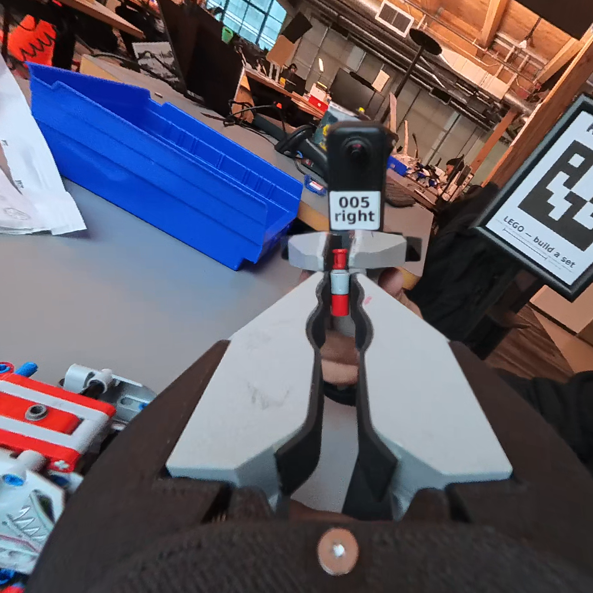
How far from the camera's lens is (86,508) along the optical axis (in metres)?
0.063

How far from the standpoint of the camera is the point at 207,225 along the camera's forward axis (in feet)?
1.452

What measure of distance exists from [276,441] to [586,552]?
0.176 feet

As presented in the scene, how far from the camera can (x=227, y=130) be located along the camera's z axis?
83.4 centimetres

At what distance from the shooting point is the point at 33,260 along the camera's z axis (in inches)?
12.84

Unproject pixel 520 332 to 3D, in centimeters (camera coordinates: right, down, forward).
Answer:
(256.1, 41.3, 364.6)

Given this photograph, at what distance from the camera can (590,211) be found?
595mm

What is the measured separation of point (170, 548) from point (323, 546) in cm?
2.2

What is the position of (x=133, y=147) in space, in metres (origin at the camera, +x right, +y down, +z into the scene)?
(-0.174, -0.163, 0.419)

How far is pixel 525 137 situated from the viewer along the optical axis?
3038 millimetres

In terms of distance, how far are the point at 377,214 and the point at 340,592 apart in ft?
0.850

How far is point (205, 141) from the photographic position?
1.974ft

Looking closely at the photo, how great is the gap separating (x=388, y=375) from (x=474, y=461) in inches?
1.04

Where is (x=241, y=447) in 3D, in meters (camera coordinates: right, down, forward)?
(-0.010, 0.029, 0.069)

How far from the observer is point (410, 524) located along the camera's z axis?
50mm

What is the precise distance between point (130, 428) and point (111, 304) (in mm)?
275

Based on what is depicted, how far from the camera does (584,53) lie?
2693mm
